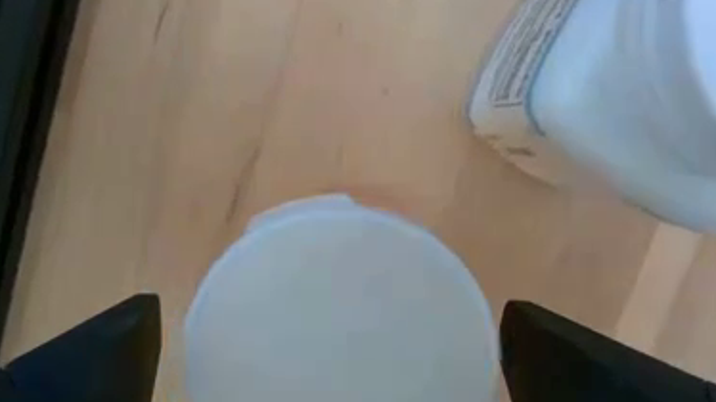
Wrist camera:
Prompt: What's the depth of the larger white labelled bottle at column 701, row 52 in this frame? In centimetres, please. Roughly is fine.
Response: 6 cm

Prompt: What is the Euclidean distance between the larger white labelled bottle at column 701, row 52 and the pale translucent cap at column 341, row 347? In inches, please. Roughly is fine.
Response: 2 in

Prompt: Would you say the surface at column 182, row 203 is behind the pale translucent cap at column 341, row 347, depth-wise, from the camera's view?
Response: Yes

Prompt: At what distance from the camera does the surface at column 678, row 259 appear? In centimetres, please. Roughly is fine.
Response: 15 cm

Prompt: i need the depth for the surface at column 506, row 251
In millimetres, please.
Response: 151 mm

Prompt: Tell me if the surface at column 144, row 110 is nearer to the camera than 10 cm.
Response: No

